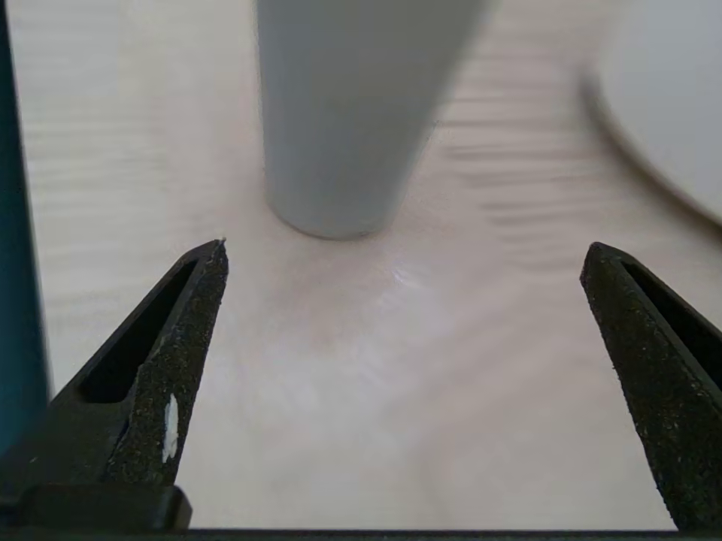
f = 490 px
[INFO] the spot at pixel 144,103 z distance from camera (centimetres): 23
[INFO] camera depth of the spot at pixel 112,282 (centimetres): 18
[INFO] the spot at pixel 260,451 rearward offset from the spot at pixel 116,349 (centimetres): 7
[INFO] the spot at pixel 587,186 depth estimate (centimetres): 26
